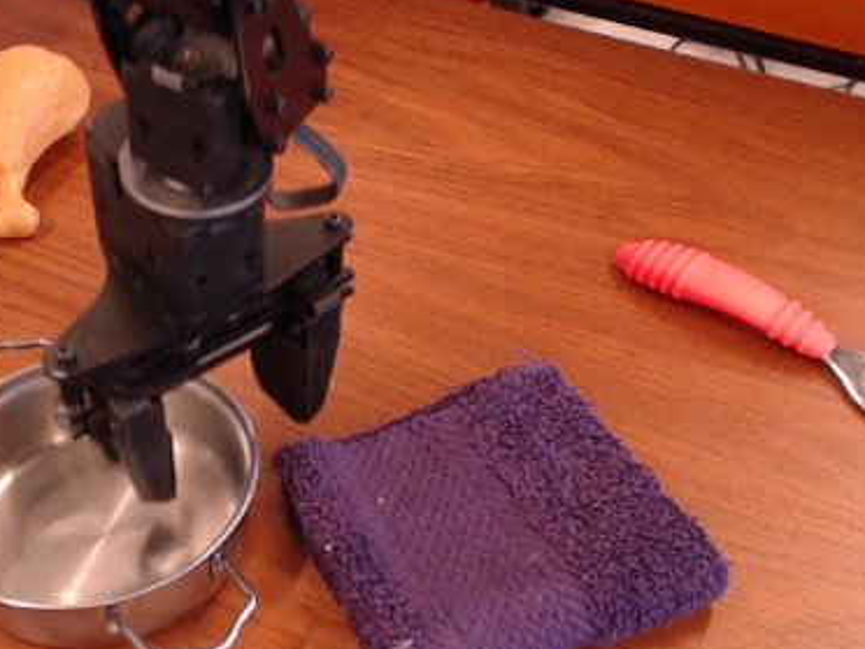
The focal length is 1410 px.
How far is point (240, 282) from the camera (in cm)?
39.2
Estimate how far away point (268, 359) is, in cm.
45.3
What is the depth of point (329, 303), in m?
0.422
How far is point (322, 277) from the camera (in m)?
0.426
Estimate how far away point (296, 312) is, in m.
0.422
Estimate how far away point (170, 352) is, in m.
0.407
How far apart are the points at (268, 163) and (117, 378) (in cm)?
7.4
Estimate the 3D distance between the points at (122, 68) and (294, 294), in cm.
10.2
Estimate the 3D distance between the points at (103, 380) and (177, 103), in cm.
8.7
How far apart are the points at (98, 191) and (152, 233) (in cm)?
2.8
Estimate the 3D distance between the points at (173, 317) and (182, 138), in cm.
6.1
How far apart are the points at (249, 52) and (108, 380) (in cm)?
11.0
